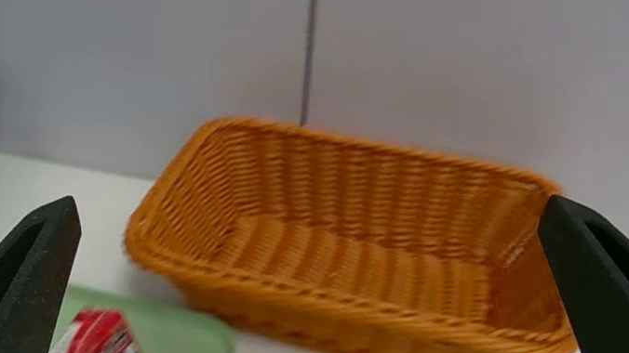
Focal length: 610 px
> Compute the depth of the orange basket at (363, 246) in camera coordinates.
Roughly 523 mm.
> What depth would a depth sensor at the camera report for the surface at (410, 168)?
504 mm or so.
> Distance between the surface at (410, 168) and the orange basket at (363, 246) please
Straight line: 78 mm.
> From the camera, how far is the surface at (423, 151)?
500 mm, roughly.
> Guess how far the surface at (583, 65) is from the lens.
Around 460 mm.
